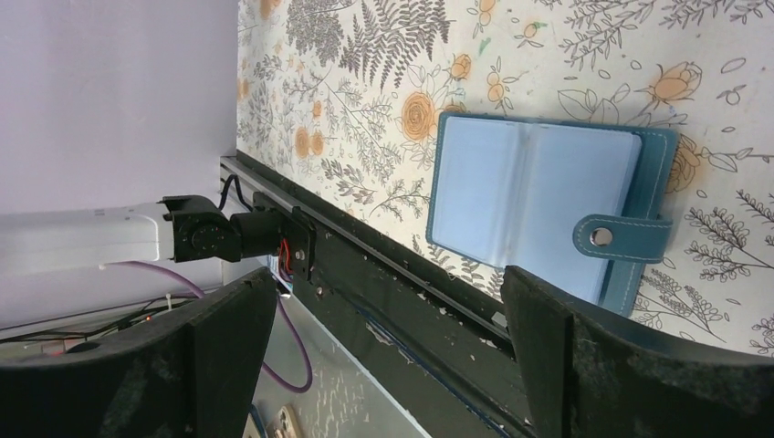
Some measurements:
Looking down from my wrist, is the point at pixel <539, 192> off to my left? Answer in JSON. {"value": false}
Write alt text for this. Open teal-covered item with a snap strap on a floral-patterned surface, seen between dark gripper fingers.
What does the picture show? A wrist or gripper camera looks down past two dark gripper fingers at an open book-like item with a teal cover and pale blank pages, lying on a botanical-patterned surface.
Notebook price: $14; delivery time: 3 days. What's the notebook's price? The notebook's price is $14.
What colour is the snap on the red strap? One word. Silver, though the strap is teal.
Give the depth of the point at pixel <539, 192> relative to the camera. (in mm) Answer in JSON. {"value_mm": 233}
